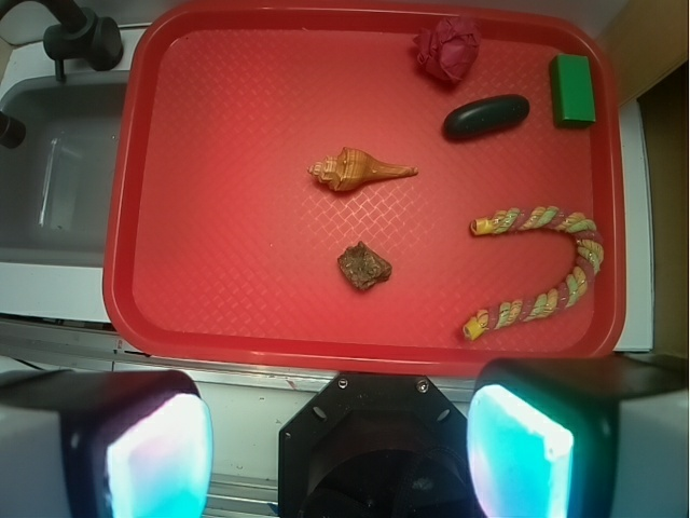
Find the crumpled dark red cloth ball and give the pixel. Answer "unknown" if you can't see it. 447,49
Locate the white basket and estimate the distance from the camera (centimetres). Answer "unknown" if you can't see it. unknown
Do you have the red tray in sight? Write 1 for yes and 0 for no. 1
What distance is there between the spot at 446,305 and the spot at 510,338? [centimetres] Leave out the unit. 5.6
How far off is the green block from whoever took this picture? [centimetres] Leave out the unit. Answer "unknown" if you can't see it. 27.8
